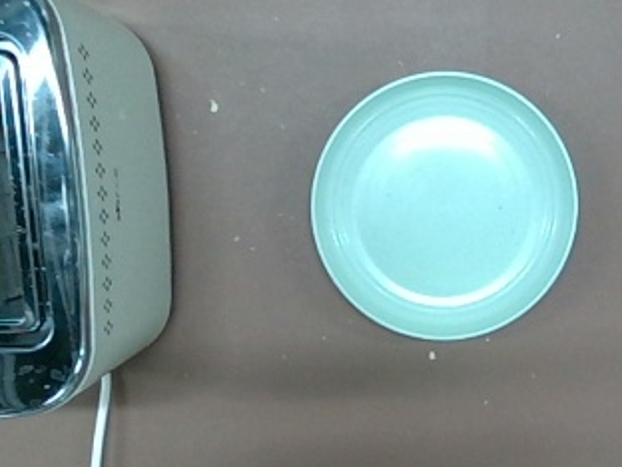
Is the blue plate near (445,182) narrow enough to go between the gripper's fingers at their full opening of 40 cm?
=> yep
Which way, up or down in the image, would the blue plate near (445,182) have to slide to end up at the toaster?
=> up
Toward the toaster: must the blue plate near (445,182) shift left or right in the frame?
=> left
